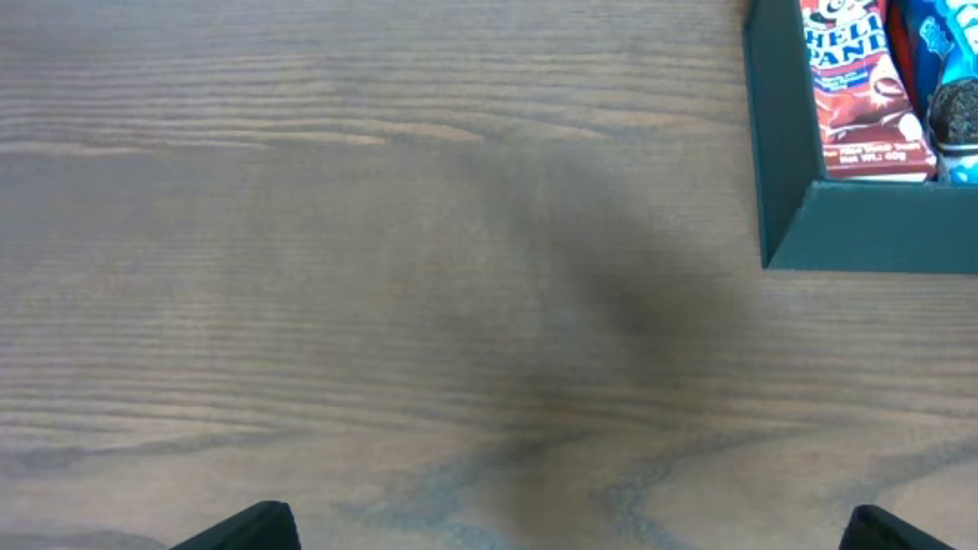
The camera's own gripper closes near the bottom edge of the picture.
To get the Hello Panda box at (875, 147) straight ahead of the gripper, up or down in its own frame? up
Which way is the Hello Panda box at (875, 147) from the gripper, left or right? right
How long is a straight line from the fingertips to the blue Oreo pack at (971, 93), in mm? 295 millimetres
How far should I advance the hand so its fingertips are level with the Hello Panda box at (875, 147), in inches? 8.8 inches
